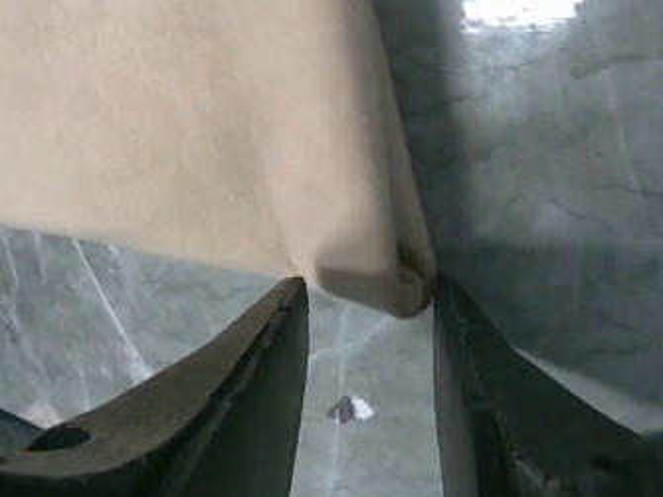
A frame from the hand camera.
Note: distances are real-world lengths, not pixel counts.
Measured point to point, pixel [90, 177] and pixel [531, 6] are 0.11 m apart.
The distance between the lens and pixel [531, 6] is 0.11 m.
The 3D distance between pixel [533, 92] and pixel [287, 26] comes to 0.04 m.
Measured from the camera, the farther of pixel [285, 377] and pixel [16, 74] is pixel [16, 74].
